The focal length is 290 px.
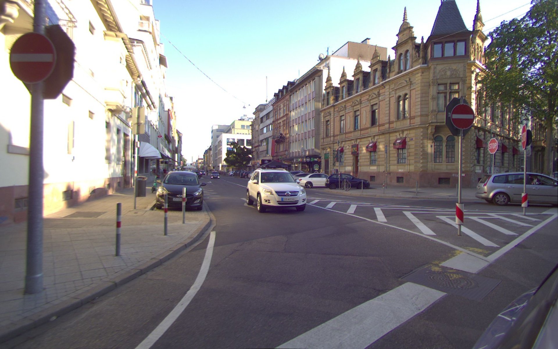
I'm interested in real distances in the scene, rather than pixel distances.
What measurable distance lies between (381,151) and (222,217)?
24.0 meters

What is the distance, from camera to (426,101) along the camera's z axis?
24.4 meters

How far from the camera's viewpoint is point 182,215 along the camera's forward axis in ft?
28.5

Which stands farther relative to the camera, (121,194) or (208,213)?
(121,194)

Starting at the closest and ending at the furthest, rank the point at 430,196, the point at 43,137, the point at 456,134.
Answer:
the point at 43,137, the point at 430,196, the point at 456,134

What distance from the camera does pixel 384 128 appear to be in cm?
2928

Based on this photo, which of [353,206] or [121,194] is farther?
[121,194]

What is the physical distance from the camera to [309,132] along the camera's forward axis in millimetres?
45113

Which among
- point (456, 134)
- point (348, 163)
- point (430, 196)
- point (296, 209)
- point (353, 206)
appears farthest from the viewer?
point (348, 163)

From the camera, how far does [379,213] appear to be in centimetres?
987

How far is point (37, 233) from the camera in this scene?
229 inches

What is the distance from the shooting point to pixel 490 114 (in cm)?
2672

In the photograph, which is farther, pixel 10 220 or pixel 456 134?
pixel 456 134

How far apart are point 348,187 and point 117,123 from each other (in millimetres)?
19066

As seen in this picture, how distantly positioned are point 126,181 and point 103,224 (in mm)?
15735

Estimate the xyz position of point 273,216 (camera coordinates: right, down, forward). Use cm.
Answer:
(-4, 145, 963)

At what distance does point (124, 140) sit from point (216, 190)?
7.51 metres

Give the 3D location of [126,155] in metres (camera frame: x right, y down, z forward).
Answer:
(-10.90, -1.10, 21.15)

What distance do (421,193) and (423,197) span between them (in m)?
0.99

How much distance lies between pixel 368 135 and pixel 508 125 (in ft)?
48.8

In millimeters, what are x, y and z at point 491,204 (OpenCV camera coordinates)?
(9904, 1478, 13190)

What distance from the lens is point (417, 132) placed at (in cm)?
2482

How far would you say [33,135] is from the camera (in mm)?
7670
